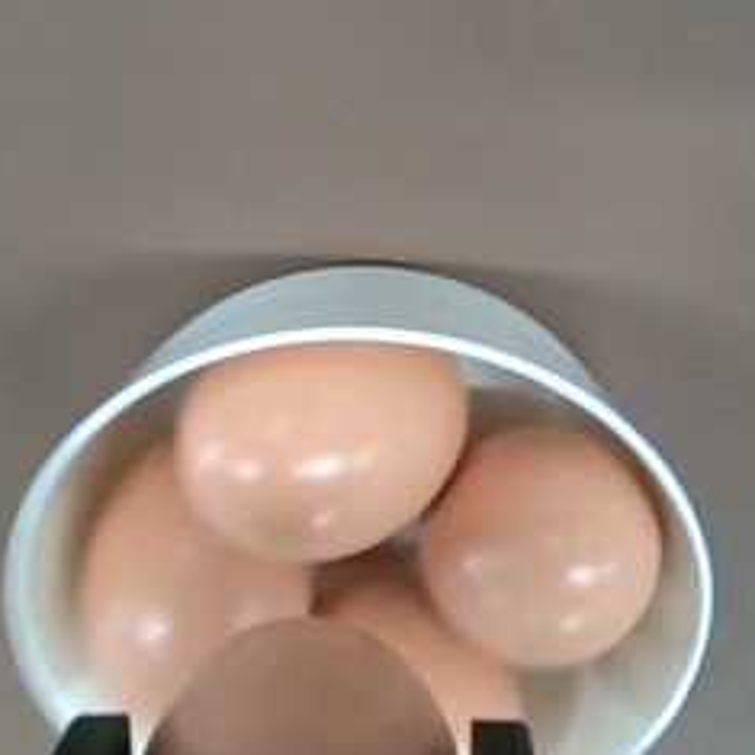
[request] How wide does the hand have to open to take the brown egg at column 319, row 444 (cm)?
[reply] 4.6
